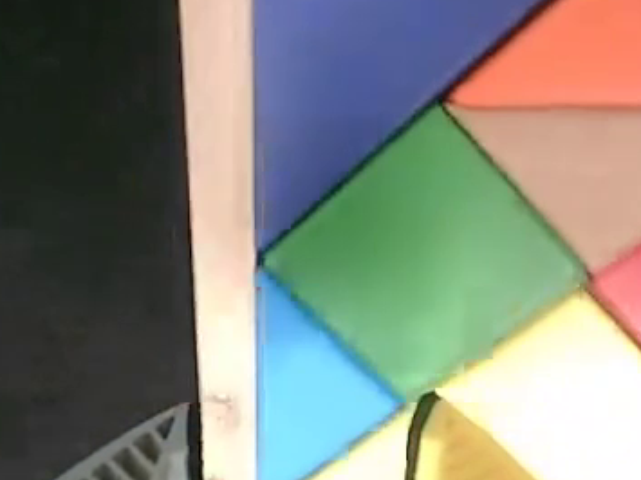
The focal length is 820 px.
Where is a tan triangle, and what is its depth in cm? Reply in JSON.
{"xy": [623, 172], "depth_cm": 12.3}
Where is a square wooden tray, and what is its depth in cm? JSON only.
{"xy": [210, 154], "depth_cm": 13.2}
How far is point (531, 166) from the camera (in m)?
0.125
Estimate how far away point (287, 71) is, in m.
0.124
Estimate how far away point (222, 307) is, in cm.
14.4
